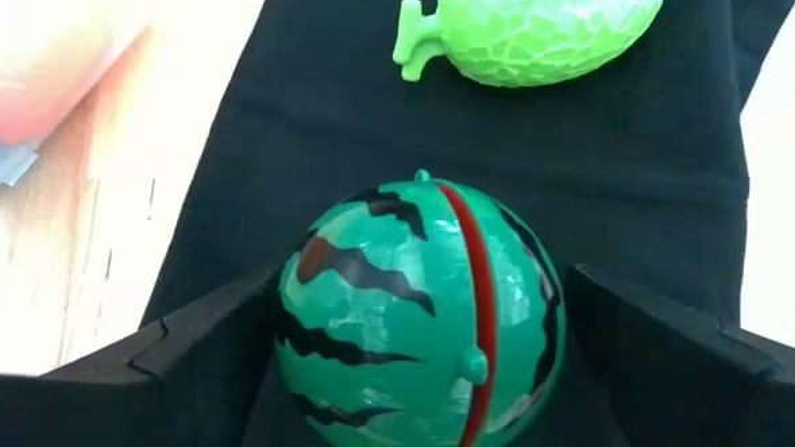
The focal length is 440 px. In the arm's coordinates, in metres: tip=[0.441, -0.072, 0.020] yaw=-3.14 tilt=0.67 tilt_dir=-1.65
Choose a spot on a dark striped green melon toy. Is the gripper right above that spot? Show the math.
Dark striped green melon toy: pixel (417, 318)
Where the gripper would land: (432, 282)
Error right in the image ≈ -0.007 m
Error up in the image ≈ -0.010 m
Image right, in the arm's axes = (cos(yaw), sin(yaw)) = (cos(-3.14), sin(-3.14)) = (-1.000, -0.002)
Image up, in the arm's axes = (-sin(yaw), cos(yaw)) = (0.002, -1.000)
Move = error right × image right + error up × image up = -0.007 × (-1.000, -0.002) + (-0.010) × (0.002, -1.000) = (0.007, 0.010) m
Target = tip + move = (0.441, -0.072) + (0.007, 0.010) = (0.448, -0.062) m
Length of the move = √(0.007² + 0.010²) = 0.012 m
Lined up (within 0.02 m)? 0.012 < 0.02, so yes
